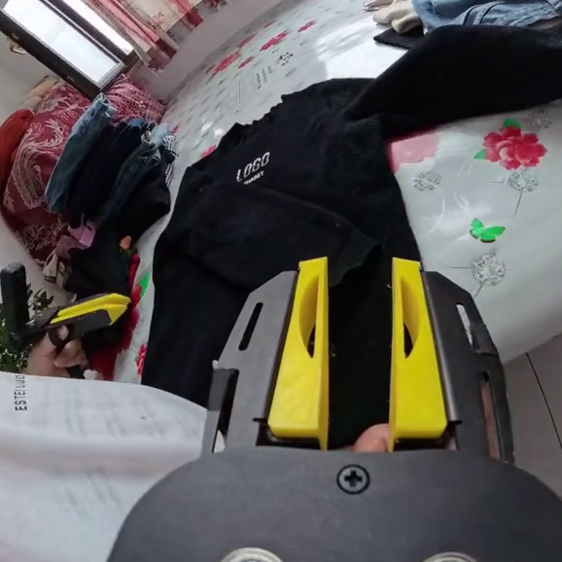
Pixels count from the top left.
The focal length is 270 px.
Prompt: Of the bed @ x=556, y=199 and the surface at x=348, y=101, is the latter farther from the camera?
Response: Yep

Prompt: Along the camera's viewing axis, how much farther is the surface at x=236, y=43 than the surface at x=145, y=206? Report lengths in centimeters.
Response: 65.8

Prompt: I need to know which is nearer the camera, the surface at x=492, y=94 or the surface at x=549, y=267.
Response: surface at x=549, y=267

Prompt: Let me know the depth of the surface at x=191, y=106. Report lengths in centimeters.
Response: 143.0

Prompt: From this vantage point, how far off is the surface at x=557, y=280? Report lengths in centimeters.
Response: 20.4

